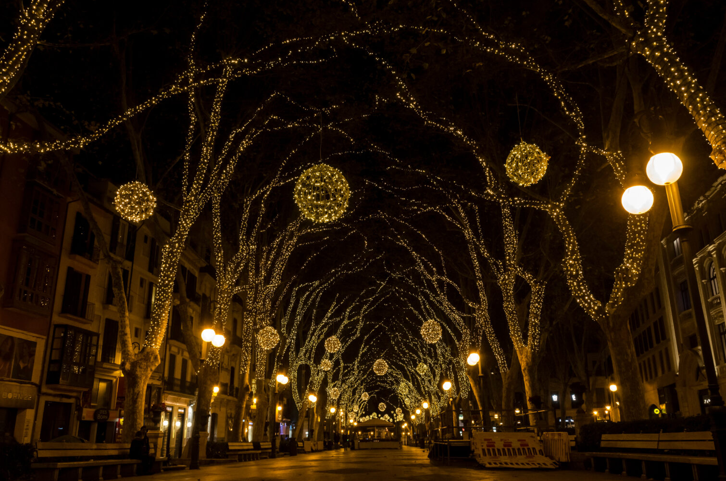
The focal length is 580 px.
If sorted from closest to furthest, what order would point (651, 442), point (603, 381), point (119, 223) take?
point (651, 442)
point (119, 223)
point (603, 381)

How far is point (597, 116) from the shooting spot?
1766 centimetres

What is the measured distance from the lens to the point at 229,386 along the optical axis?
4891 cm

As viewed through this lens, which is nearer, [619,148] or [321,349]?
[619,148]

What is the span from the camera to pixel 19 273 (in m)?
22.8

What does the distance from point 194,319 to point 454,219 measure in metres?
23.4

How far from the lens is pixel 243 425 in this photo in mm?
26793

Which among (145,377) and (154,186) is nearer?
(145,377)

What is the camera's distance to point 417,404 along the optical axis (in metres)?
72.4

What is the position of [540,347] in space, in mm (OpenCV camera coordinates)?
(7226, 4345, 23809)

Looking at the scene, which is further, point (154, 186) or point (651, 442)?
point (154, 186)

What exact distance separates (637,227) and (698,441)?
5.08 meters

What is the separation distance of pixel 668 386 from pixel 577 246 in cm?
3208

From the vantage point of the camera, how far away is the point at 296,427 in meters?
40.6

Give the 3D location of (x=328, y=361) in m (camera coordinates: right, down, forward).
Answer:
(-2.41, 8.51, 40.97)

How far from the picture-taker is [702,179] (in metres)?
19.3

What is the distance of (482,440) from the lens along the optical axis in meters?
15.5

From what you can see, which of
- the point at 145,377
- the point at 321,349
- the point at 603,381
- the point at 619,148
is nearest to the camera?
the point at 619,148

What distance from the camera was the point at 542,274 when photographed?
70.7 feet

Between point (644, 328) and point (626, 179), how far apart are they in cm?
4013

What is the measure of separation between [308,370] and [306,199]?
1868 inches

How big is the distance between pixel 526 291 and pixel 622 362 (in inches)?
903

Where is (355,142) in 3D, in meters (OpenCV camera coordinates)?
(-0.28, -3.63, 21.71)
